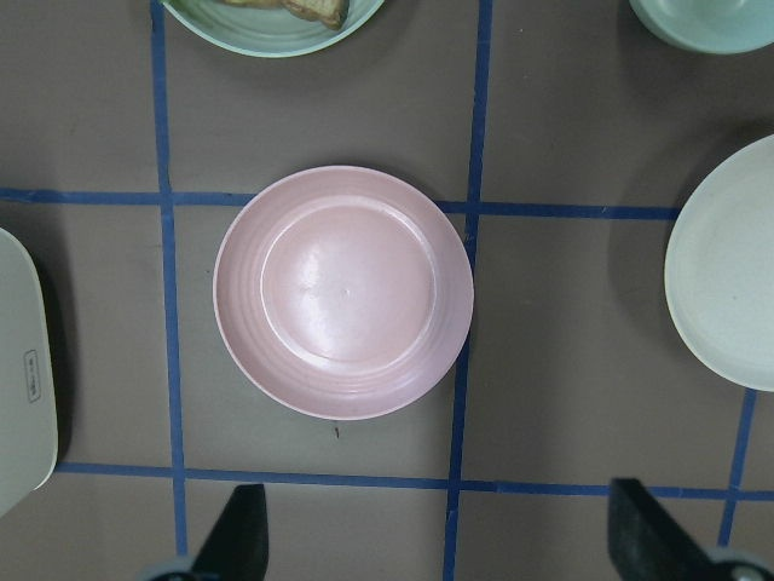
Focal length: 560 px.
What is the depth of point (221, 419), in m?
0.488
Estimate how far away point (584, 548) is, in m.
0.505
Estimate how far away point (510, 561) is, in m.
0.510
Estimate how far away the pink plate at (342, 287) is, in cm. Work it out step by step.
Real span ≈ 20.3 cm
Edges: (214, 292), (472, 292)
Span in the image = 472 - 214 = 258 px
Depth = focal length × real span / span in the image = 560 × 20.3 / 258 = 44.1 cm
